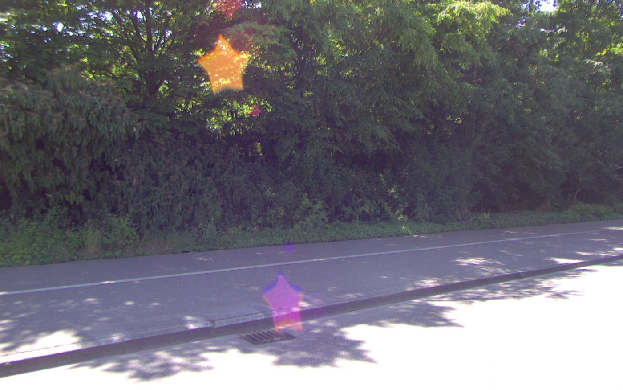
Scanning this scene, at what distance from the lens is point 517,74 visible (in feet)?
51.4

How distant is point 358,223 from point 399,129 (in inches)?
157

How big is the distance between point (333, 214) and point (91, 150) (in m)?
7.21

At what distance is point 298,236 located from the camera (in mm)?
10807

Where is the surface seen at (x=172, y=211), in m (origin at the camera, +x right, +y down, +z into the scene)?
(-3.21, 0.38, 9.88)

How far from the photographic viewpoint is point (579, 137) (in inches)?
902

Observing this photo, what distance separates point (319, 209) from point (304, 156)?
145cm

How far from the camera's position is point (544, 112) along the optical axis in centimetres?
2135

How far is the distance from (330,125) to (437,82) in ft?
11.6

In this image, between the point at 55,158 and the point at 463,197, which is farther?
the point at 463,197

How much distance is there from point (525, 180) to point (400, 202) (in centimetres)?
797

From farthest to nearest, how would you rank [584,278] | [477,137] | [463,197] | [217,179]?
1. [477,137]
2. [463,197]
3. [217,179]
4. [584,278]

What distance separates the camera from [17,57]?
8987 mm

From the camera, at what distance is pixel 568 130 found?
69.7ft

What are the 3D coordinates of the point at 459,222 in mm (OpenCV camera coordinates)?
(4681, 831, 14613)

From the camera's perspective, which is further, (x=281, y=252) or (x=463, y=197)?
(x=463, y=197)

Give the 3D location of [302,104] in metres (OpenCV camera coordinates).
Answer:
(-0.28, -2.50, 12.58)

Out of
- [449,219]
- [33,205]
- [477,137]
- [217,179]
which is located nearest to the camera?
[33,205]

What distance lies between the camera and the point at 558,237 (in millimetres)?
12460

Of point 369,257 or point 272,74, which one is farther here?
point 272,74

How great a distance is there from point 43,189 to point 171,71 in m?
4.09

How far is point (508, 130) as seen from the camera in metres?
19.6

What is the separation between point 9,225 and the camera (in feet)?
27.2
